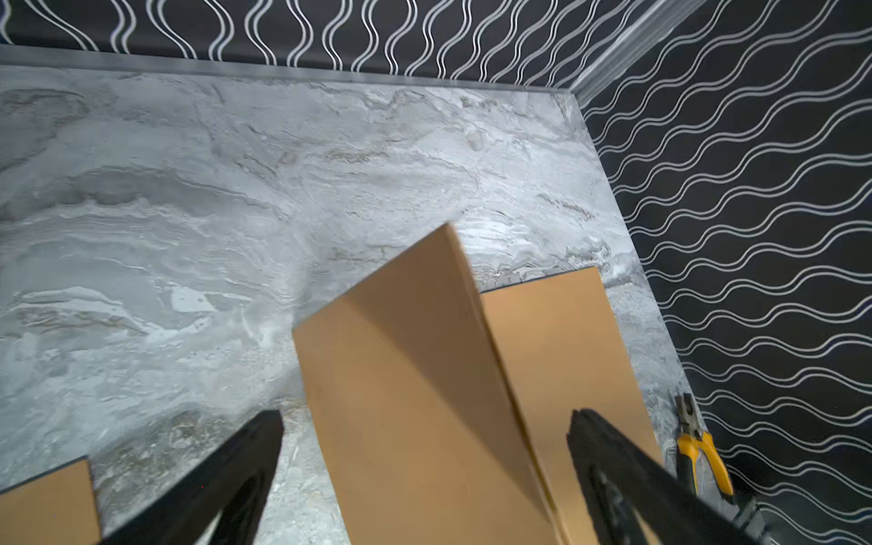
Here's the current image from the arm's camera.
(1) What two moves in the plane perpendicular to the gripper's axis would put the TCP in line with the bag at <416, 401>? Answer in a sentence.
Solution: You'd move 0.7 cm to the left and 4.9 cm down.
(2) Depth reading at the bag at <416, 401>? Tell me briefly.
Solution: 16.2 cm.
